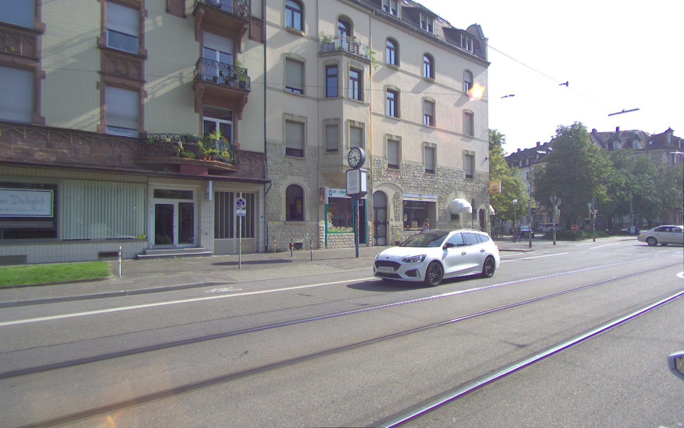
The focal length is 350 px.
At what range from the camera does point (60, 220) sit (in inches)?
540

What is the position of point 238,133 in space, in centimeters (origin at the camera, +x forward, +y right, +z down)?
(1792, -544, -405)

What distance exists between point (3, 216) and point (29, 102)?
17.3 ft

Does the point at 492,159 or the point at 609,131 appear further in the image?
the point at 609,131

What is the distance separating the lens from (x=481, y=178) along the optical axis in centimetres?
3072

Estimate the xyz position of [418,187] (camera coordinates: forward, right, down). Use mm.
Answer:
(25848, 5399, -2069)

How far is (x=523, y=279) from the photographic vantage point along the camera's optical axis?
9.38 meters

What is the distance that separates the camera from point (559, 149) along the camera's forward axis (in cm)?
4168

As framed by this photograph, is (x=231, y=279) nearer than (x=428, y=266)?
No

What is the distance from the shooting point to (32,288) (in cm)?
858

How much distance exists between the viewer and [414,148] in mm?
25795

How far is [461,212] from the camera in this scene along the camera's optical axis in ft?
95.9

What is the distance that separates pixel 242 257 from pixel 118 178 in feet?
19.9

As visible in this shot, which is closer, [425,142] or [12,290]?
[12,290]

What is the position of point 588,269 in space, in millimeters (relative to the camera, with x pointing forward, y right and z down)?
(11239, 7808, 1625)

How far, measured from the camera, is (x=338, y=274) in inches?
457

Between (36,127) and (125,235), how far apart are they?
493cm

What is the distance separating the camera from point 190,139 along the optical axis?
15.8 meters

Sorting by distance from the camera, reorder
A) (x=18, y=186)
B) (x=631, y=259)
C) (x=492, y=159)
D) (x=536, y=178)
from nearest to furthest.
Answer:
(x=18, y=186)
(x=631, y=259)
(x=492, y=159)
(x=536, y=178)

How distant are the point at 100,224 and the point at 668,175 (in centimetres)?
6869

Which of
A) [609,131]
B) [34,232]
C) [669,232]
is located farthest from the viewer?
[609,131]

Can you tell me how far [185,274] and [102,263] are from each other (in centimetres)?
308

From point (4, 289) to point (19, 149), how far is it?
737 cm
